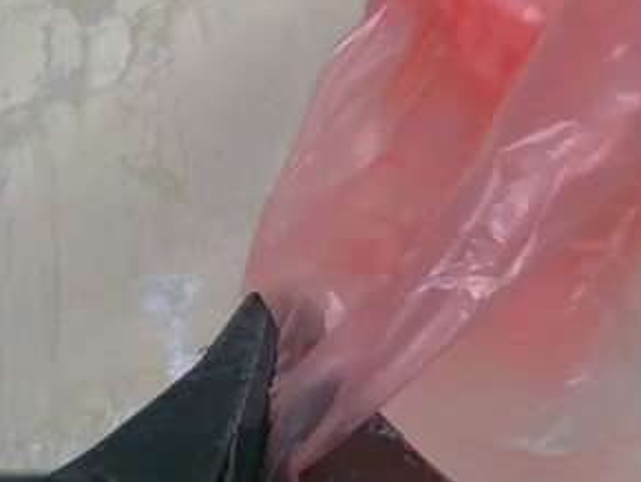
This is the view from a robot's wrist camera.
depth at the spot at pixel (98, 135)	43.8 cm
nearer item, the spot at pixel (47, 184) vs the spot at pixel (155, 432)	the spot at pixel (155, 432)
the spot at pixel (98, 135) / the spot at pixel (215, 206) distance	7.2 cm
measured distance the spot at pixel (155, 432) to the spot at pixel (118, 257)	33.9 cm
sensor-to-spot at pixel (281, 124) distance	44.3 cm
depth to the spot at pixel (118, 257)	41.9 cm
